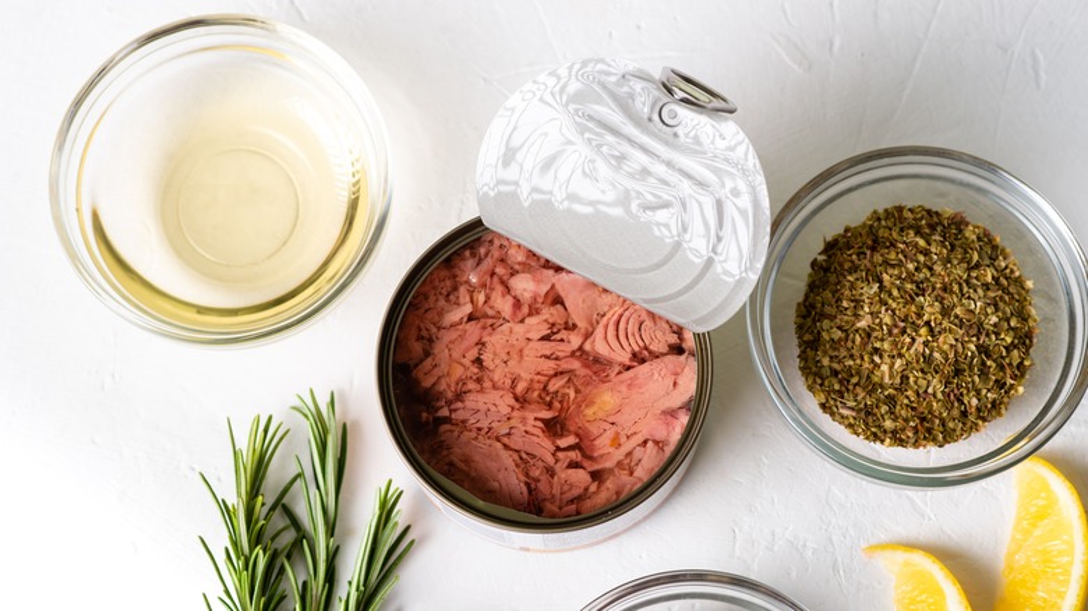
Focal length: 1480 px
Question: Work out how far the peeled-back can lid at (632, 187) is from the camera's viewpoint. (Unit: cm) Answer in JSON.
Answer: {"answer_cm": 35.9}

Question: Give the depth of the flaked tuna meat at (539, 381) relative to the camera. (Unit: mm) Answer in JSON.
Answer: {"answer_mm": 378}

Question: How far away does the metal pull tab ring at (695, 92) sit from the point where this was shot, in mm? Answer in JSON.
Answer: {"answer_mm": 352}

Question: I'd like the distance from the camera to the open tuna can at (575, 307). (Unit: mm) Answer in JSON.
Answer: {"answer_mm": 381}

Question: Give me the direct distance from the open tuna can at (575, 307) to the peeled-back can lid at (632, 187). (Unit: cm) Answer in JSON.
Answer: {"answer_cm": 3.9}

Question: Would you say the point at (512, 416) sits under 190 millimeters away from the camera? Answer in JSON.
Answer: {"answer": false}

